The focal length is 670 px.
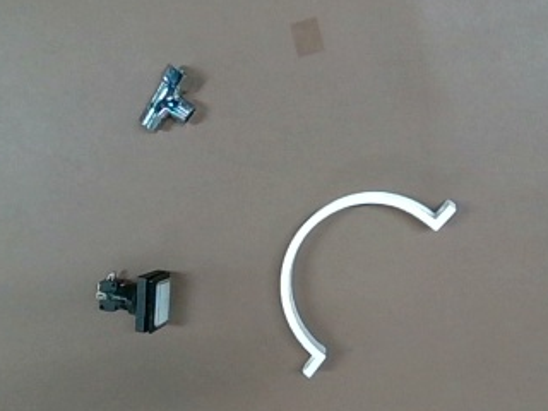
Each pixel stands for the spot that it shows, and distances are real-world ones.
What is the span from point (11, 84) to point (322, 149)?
0.284 meters

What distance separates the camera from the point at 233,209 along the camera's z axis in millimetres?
597

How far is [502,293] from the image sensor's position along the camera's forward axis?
57.3cm

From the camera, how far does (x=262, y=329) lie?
23.82 inches

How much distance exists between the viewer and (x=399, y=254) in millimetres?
581

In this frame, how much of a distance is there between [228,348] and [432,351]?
0.606 ft

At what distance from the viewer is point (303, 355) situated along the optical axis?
1.977 ft

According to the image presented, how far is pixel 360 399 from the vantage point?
0.600m

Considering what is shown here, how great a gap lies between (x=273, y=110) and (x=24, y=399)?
14.12 inches

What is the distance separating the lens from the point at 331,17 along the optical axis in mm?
567

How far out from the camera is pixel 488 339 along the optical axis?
0.579 meters

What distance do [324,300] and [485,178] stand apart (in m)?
0.178

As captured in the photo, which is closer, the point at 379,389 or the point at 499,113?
the point at 499,113

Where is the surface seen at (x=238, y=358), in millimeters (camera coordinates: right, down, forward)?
(-31, 140, 611)

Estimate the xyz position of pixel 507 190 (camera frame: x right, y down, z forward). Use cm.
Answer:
(20.4, -1.3, 56.3)

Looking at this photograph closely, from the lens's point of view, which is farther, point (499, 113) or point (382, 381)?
point (382, 381)

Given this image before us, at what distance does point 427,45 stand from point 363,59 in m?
0.055

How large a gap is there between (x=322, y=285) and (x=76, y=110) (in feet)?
0.883

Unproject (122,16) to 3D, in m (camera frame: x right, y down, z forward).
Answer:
(-0.131, -0.165, 0.591)

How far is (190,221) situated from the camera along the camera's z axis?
603mm
